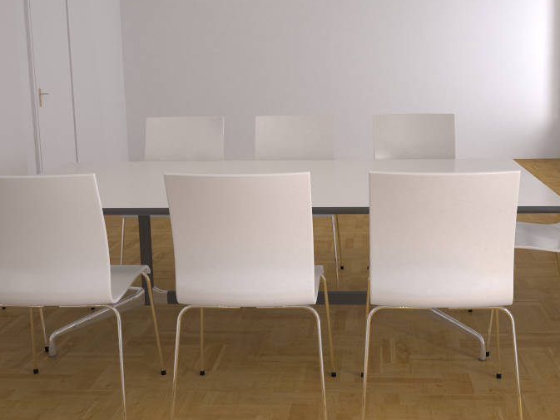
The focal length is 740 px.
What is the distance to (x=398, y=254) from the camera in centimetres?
242

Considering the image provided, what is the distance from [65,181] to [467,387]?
1684 mm

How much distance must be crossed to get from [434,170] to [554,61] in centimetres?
550

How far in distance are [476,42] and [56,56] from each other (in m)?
4.58

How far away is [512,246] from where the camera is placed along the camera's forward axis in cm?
239

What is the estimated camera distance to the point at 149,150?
444cm

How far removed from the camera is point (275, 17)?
8.52m

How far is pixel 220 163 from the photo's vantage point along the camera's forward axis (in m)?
3.94

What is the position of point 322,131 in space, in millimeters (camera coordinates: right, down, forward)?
(250, -462, 4327)

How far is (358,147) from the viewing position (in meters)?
8.72

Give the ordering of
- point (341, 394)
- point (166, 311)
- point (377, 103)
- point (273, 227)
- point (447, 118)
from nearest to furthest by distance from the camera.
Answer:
point (273, 227) → point (341, 394) → point (166, 311) → point (447, 118) → point (377, 103)

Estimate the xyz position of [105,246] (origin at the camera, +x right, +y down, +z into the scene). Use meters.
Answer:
(-0.59, 0.12, 2.56)

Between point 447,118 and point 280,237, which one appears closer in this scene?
point 280,237

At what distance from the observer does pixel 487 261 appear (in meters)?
2.39

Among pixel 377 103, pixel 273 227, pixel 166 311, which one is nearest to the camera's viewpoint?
pixel 273 227

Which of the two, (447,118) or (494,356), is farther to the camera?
(447,118)

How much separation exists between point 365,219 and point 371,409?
3.07m

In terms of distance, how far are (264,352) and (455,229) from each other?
49.9 inches

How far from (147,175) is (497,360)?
1.83m

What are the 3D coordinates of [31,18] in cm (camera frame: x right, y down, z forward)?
(-216, -167, 646)

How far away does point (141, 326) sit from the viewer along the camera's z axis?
144 inches

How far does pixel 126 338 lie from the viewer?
353 centimetres

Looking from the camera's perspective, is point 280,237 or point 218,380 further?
point 218,380
